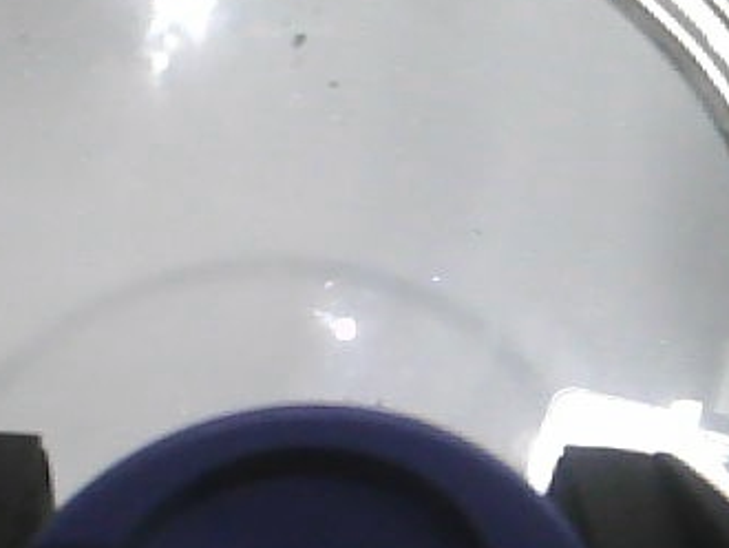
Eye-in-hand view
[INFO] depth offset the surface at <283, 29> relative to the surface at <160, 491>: 0.156 m
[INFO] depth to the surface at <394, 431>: 0.093 m
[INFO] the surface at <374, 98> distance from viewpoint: 0.251 m
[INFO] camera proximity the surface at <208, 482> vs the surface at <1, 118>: the surface at <208, 482>
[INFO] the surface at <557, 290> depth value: 0.262 m
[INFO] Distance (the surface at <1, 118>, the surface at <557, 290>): 0.136 m
